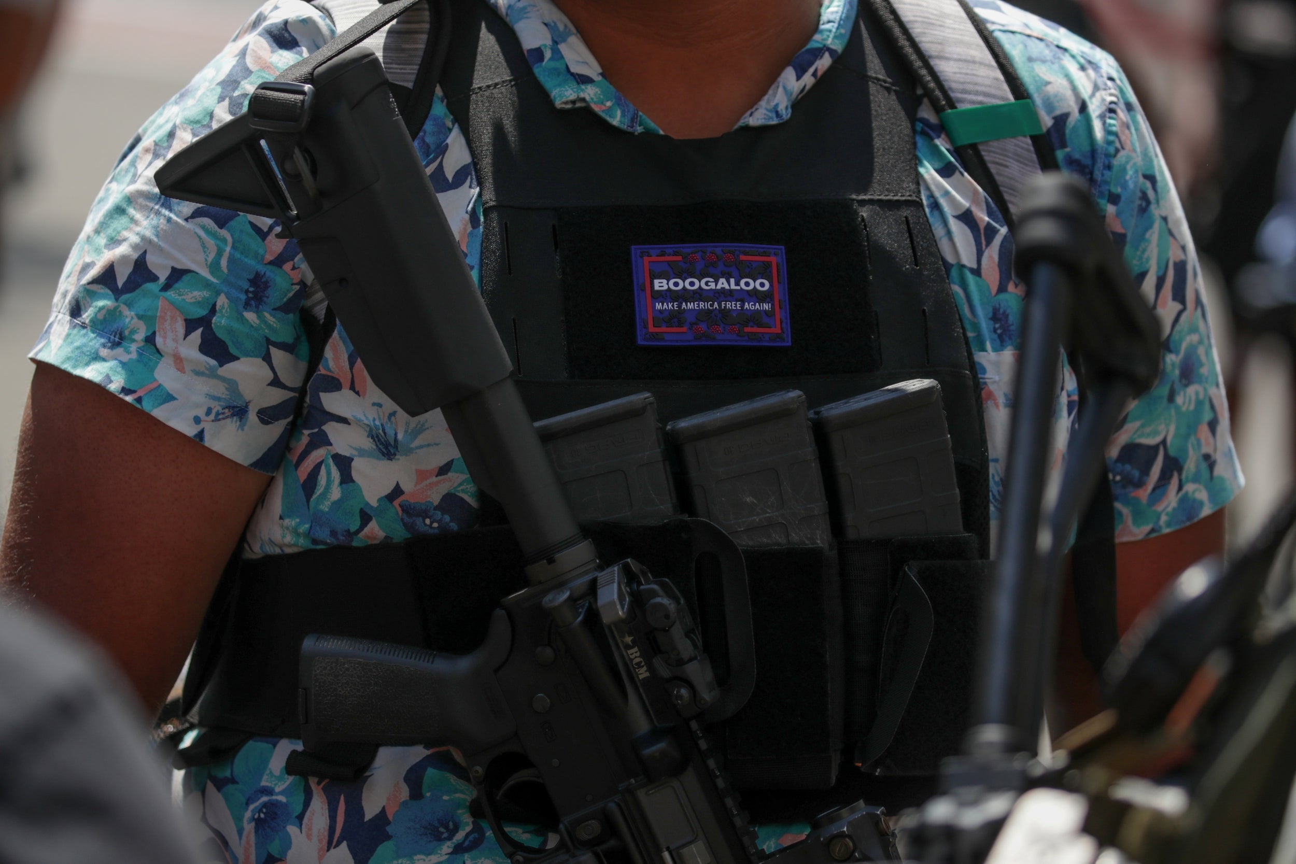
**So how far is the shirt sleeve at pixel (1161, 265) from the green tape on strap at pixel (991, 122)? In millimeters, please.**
112 millimetres

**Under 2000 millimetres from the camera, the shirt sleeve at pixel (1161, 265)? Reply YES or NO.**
YES

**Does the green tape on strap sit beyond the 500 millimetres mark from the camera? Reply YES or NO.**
YES

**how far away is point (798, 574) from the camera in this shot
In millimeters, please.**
959 millimetres

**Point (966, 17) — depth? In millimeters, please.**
1061 millimetres

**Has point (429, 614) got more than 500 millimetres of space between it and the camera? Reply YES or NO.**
YES

